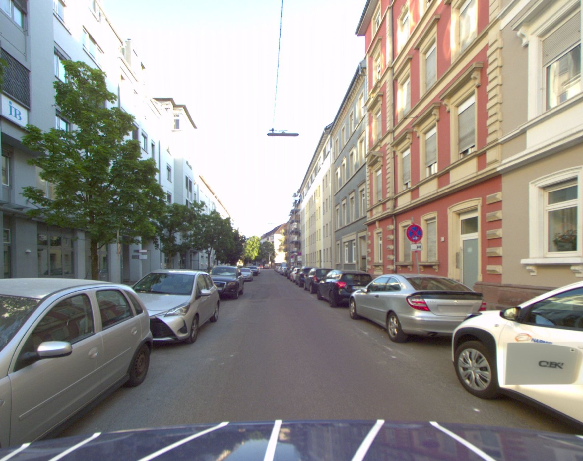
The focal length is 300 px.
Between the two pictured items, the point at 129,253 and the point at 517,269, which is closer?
the point at 517,269

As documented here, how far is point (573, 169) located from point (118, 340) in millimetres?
9507

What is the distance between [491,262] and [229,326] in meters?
8.18

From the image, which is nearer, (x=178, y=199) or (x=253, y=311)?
(x=253, y=311)

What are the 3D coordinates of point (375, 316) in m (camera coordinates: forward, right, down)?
(6.84, 1.93, 1.98)

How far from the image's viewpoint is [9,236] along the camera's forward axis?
11.3m

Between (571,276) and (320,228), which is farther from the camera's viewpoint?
(320,228)

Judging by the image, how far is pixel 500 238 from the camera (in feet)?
29.7

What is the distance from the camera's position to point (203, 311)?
687 cm

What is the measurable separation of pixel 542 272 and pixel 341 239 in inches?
817

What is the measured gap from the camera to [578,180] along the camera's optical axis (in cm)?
710

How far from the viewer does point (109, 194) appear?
10.1m

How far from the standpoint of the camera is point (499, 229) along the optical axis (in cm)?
923

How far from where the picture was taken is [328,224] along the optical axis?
33.5 meters

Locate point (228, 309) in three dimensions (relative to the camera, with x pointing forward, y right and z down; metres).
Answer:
(11.79, -2.54, 3.18)

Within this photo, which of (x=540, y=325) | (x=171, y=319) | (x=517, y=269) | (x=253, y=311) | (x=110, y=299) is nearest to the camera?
(x=540, y=325)

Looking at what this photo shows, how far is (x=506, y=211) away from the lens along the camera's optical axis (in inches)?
355

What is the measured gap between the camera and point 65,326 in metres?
2.66

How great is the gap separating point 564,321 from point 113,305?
4.60m

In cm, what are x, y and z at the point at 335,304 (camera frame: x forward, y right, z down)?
(1086, 160, 272)

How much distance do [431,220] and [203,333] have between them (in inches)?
403

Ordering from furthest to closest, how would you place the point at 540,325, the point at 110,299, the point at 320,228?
the point at 320,228 > the point at 110,299 > the point at 540,325

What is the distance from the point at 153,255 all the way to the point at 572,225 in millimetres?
28137
